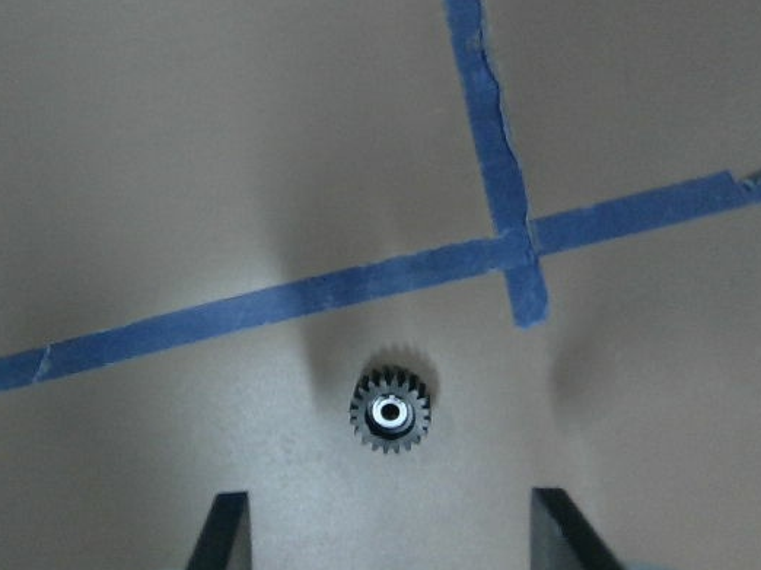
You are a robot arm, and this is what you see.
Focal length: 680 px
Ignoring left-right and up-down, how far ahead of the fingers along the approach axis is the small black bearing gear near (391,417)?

3.0 cm

